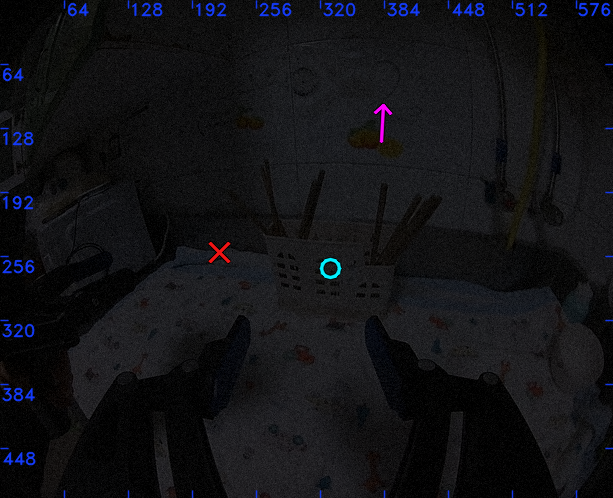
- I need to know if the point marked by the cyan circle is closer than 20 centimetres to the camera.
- No.
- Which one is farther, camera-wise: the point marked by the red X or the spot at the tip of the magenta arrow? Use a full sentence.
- Between the point marked by the red X and the spot at the tip of the magenta arrow, the greater distance from the camera belongs to the point marked by the red X.
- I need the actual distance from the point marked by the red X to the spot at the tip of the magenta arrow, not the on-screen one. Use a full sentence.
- Between the point marked by the red X and the spot at the tip of the magenta arrow, the distance is 47.1 centimetres.
